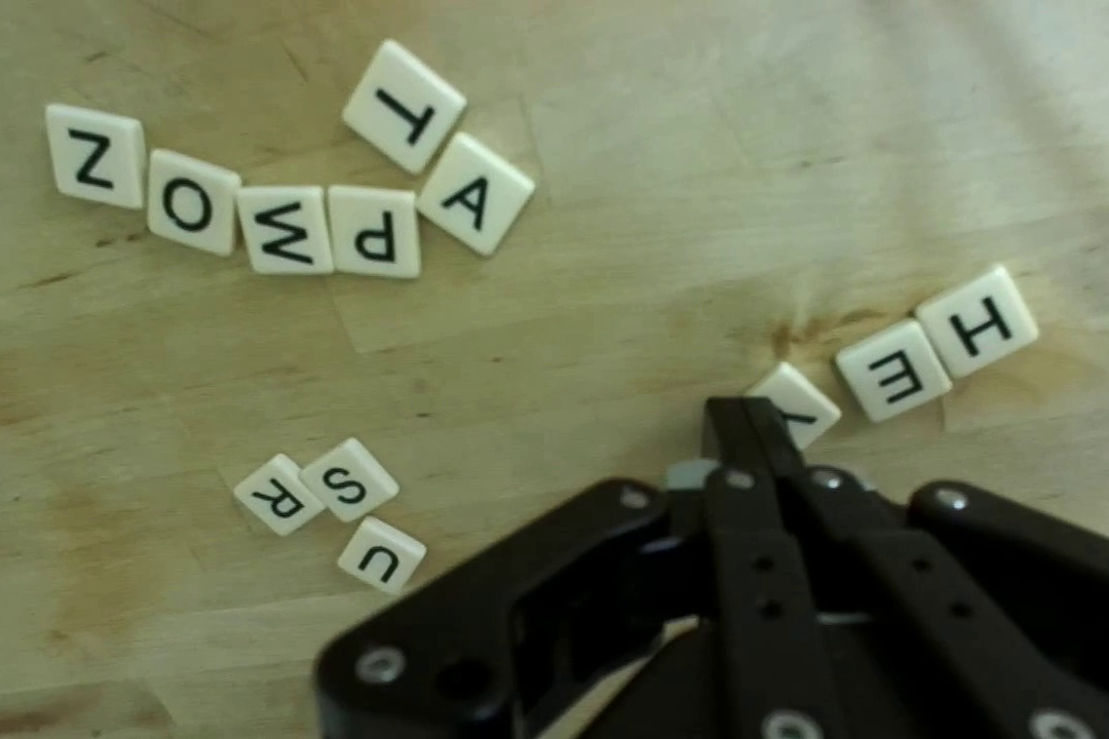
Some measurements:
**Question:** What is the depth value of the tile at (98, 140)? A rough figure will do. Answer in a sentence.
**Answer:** The camera is separated from the tile at (98, 140) by 16 centimeters.

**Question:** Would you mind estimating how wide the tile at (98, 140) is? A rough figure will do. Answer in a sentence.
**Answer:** The tile at (98, 140) measures 2 centimeters across.

